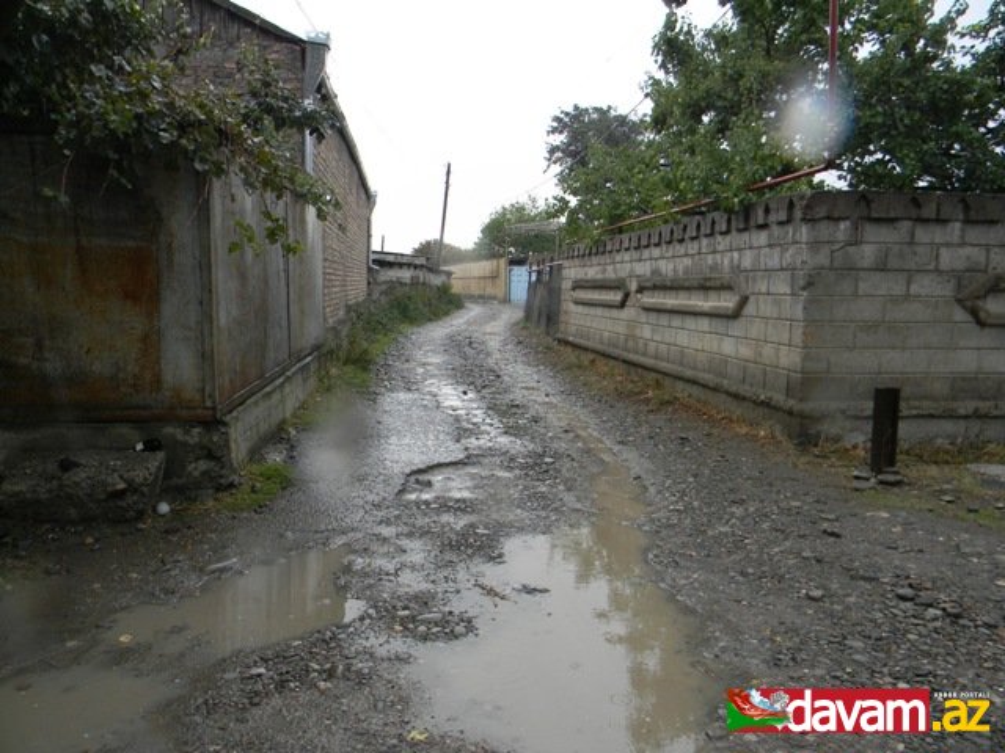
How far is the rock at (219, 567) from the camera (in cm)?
373.5
